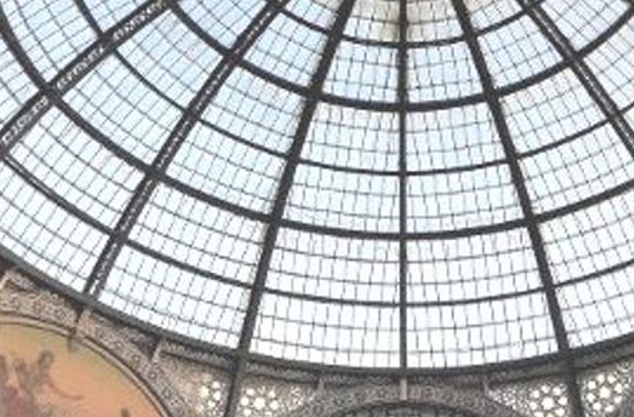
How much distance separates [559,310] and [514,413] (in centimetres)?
392

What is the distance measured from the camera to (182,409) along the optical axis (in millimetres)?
35741

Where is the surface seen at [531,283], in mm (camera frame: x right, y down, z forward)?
(7453, 2602, 38676)

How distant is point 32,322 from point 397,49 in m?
14.9

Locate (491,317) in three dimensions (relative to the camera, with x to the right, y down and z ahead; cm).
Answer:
(611, 382, 3904)

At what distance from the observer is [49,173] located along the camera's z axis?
3625 centimetres

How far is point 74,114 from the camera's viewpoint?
119 ft

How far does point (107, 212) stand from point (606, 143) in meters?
16.7

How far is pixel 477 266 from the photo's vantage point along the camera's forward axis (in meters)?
39.5

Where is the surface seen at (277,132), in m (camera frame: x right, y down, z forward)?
(-1.33, -2.61, 38.75)

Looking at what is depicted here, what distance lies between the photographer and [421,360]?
129 ft

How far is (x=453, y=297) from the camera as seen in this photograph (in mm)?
39804

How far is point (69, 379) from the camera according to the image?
111ft

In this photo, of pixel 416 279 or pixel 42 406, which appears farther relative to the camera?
pixel 416 279

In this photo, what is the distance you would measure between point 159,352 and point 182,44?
32.7 ft

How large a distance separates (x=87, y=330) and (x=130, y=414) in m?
2.92

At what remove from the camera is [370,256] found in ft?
132

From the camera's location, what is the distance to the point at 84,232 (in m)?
36.9

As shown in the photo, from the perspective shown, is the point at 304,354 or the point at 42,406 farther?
the point at 304,354

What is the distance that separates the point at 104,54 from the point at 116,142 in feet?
10.2
